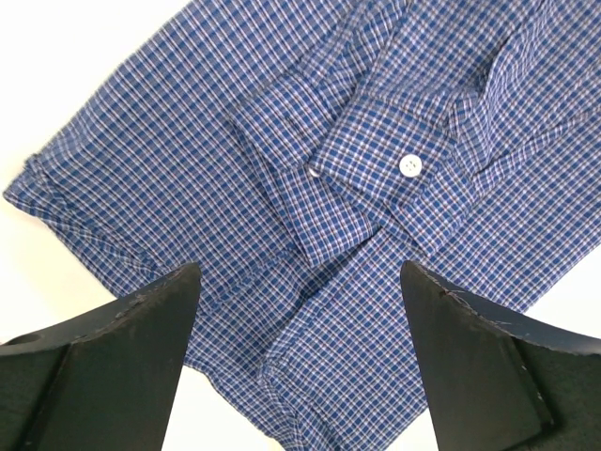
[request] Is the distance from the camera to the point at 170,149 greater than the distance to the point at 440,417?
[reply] yes
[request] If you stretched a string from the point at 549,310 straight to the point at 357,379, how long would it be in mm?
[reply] I'd say 152mm.
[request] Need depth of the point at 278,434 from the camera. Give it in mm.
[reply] Close to 263mm.
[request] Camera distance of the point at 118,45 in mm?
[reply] Close to 224mm.
